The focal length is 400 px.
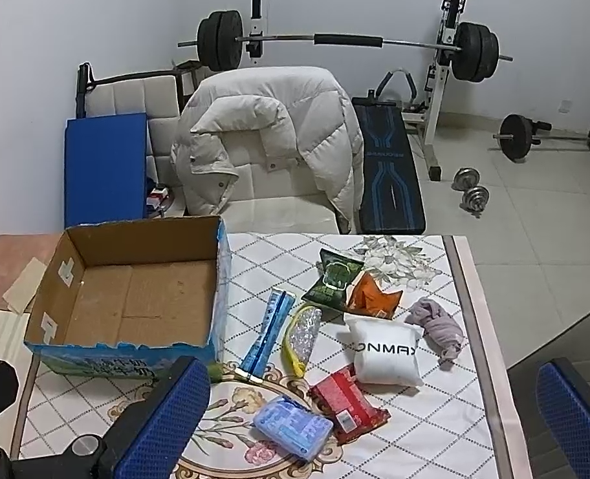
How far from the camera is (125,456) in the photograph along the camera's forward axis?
7.7 cm

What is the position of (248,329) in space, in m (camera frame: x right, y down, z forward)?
(-0.080, 0.146, 0.641)

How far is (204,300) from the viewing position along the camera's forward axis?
0.677 metres

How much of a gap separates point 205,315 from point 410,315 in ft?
1.131

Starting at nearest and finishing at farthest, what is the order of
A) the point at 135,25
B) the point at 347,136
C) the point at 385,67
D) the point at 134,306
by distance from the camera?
the point at 134,306 → the point at 347,136 → the point at 135,25 → the point at 385,67

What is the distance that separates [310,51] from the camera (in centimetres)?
204.5

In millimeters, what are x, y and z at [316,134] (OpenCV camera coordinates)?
(55, -308, 1138)

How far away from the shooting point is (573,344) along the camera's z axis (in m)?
0.595

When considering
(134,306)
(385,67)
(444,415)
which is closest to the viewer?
(444,415)

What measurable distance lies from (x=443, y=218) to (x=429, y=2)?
3.936ft

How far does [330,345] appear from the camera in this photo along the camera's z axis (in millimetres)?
611

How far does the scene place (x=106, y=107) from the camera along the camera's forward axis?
1212mm

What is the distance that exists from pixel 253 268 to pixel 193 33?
1.829 meters

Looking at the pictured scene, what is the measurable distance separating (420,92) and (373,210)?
969 mm

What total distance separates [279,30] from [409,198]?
1.180 m

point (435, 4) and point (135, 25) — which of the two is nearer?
point (135, 25)

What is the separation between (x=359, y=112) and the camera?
86.09 inches

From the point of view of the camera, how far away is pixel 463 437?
0.491 m

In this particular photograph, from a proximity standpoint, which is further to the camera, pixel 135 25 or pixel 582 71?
pixel 582 71

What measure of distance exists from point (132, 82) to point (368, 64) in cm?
140.4

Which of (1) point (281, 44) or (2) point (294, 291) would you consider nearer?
(2) point (294, 291)

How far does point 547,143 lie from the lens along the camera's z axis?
2276mm

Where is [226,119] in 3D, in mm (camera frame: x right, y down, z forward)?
(-203, -338, 1089)
